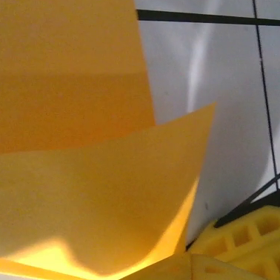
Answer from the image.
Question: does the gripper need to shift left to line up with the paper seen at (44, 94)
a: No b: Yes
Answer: b

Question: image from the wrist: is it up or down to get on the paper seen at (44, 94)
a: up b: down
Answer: a

